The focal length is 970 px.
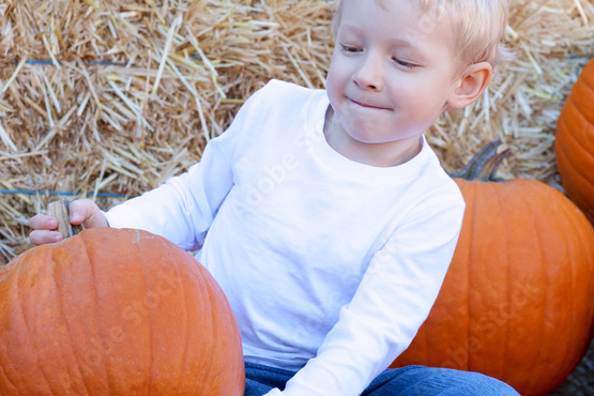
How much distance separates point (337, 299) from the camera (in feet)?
5.84

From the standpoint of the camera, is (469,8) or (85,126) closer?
(469,8)

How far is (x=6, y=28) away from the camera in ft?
8.37

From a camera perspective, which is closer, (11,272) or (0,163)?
(11,272)

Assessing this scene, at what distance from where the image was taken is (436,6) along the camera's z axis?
1.66m

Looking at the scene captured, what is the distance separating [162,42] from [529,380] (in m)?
1.30

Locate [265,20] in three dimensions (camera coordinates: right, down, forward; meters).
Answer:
(-0.08, -0.49, 2.66)

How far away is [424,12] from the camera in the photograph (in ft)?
5.43

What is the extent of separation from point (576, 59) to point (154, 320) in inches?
73.2

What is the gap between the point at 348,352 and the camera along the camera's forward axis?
5.30 feet

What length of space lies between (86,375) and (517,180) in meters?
1.44

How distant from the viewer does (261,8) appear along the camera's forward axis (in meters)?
2.67

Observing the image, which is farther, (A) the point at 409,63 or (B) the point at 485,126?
(B) the point at 485,126

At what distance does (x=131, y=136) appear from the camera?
263 cm

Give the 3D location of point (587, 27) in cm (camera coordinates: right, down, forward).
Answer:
(89, -52, 288)

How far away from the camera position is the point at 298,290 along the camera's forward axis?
1790 millimetres

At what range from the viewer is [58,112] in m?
2.59

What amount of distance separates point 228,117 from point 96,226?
36.0 inches

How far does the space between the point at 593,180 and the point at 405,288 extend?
1156 mm

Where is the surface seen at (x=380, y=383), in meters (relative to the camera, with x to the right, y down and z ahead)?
(0.16, 0.34, 1.81)

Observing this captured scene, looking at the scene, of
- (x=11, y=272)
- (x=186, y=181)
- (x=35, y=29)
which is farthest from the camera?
(x=35, y=29)

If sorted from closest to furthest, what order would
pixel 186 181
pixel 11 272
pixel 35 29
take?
pixel 11 272 < pixel 186 181 < pixel 35 29

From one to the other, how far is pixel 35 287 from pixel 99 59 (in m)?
1.19
